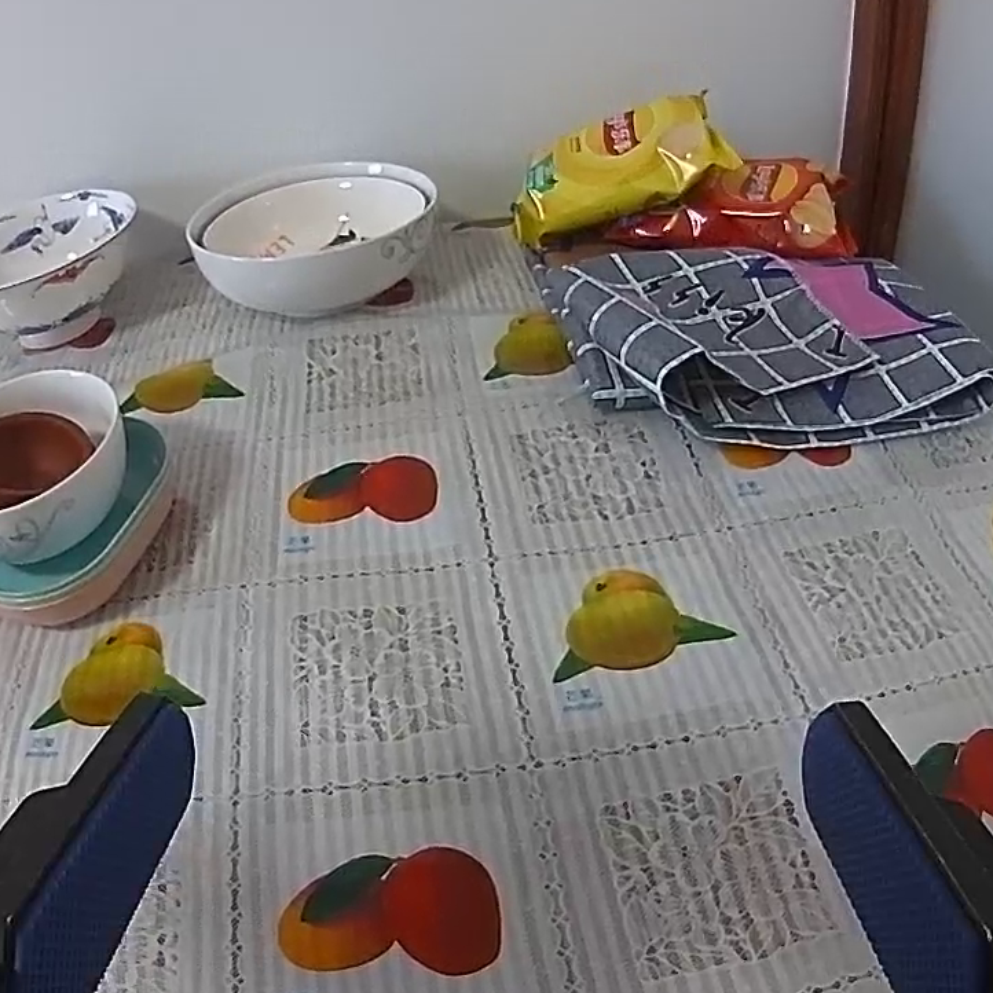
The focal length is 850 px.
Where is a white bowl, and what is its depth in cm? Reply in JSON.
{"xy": [279, 222], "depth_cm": 67.9}
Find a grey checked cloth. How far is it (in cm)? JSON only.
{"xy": [761, 352], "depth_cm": 51.0}
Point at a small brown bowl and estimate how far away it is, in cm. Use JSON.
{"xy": [19, 457], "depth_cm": 41.1}
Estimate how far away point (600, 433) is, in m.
0.494
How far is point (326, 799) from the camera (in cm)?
32.2
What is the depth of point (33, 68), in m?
0.596
